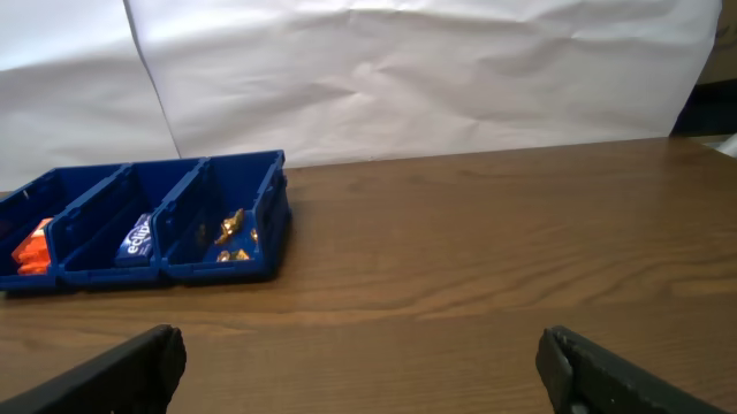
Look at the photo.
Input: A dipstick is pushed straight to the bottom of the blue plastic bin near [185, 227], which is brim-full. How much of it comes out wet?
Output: approx. 7.8 centimeters
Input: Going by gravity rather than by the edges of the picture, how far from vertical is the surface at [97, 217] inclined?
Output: approx. 4°
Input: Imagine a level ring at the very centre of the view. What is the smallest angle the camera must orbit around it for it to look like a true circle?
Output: approx. 60°
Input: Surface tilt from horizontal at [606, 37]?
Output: approx. 89°
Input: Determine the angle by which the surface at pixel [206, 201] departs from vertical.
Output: approx. 3°
